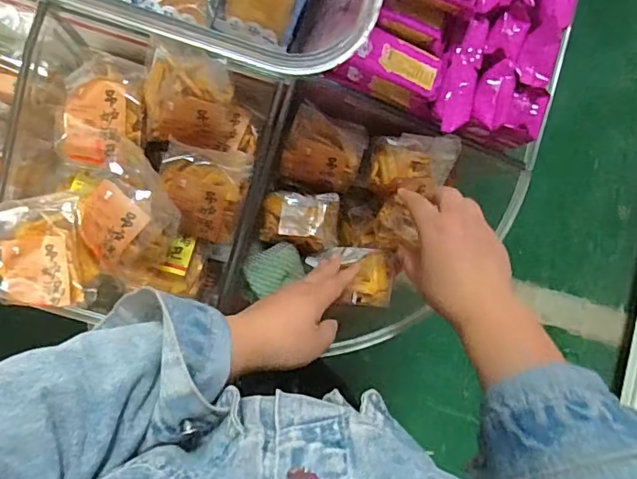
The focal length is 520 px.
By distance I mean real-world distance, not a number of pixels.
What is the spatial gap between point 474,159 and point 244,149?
0.274 metres

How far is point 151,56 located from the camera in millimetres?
466

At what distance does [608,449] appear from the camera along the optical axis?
35.0 cm

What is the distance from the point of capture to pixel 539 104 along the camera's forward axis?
53.1 centimetres

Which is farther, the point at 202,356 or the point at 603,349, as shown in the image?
the point at 603,349

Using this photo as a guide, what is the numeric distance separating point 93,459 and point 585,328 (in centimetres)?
147.3

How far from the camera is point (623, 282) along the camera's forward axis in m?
1.547

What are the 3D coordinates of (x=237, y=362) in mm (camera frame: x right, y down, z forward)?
(-64, 97, 415)

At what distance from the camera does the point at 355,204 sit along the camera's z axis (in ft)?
2.125

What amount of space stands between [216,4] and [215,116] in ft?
0.338

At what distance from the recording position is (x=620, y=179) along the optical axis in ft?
5.000

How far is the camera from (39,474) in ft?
0.903

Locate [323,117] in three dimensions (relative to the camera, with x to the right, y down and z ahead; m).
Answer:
(0.005, -0.132, 0.562)

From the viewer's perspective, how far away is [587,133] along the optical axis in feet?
5.208

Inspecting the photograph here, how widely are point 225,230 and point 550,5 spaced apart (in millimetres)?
412

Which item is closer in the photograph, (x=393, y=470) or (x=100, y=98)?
(x=393, y=470)

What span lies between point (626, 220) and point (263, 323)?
1.442 m

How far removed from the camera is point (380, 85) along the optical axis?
0.508 metres

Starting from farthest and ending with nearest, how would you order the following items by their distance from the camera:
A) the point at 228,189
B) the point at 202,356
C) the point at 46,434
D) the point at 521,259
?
the point at 521,259 → the point at 228,189 → the point at 202,356 → the point at 46,434

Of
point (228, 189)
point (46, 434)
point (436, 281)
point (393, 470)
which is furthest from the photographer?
point (228, 189)

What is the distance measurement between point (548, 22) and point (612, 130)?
1.215 metres

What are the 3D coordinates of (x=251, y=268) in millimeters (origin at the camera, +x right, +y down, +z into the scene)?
(-74, 31, 572)

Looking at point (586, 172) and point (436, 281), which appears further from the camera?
point (586, 172)
